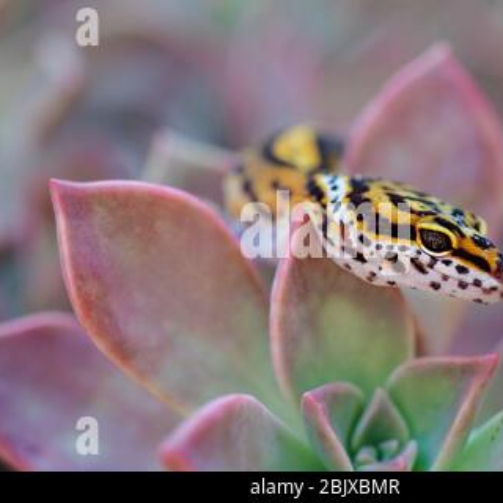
Q1. Would a ruler show the pink succulent leaf seen at x=165, y=291 as wider than 0.05 meters?
A1. no

Q2. please estimate depth for the echeveria rosette seen at x=308, y=343
(in metres) Digits only.
A2. 0.202

Q3. Using depth, how far is the pink succulent leaf seen at x=165, y=291 from the echeveria rosette seen at x=308, y=343 in metres? Digits only.
A3. 0.022

